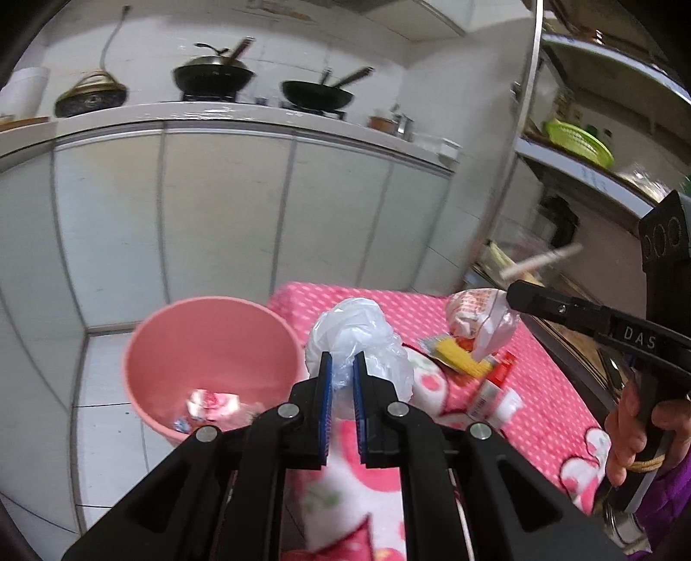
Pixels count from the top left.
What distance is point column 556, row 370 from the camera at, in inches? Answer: 15.3 in
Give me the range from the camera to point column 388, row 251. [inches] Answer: 46.0 in
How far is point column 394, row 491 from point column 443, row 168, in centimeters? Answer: 119.1 cm
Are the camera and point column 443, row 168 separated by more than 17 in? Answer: yes
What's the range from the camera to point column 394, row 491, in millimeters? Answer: 189 mm
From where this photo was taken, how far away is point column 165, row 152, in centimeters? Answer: 52.2 cm
